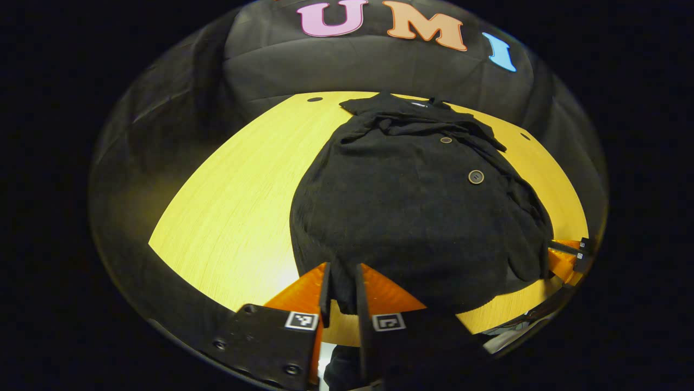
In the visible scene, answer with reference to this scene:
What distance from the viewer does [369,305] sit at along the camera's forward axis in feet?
0.24

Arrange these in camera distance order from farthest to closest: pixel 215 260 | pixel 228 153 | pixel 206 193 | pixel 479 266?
pixel 228 153, pixel 206 193, pixel 215 260, pixel 479 266

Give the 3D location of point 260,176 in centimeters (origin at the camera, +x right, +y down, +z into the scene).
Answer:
(-12.4, -3.2, 22.4)

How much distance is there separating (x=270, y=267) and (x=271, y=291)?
2.6cm

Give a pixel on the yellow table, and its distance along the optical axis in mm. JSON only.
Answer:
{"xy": [238, 207], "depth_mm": 185}

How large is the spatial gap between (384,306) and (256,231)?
0.480 feet

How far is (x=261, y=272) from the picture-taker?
0.422 ft

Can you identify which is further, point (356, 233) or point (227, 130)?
point (227, 130)

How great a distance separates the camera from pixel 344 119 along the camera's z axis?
33.8 cm

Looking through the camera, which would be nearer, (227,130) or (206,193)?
(206,193)

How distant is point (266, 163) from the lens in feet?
0.81

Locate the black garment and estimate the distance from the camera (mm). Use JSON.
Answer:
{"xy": [412, 207], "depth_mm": 164}

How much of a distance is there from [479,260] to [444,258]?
0.04m

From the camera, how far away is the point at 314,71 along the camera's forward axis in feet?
1.72

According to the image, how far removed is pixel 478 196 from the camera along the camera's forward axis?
16.1cm

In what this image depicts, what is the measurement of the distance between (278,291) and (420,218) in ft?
0.49

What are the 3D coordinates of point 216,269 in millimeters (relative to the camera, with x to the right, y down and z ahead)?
(-137, 87, 126)

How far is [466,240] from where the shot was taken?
0.422 feet

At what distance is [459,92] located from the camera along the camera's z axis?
17.92 inches
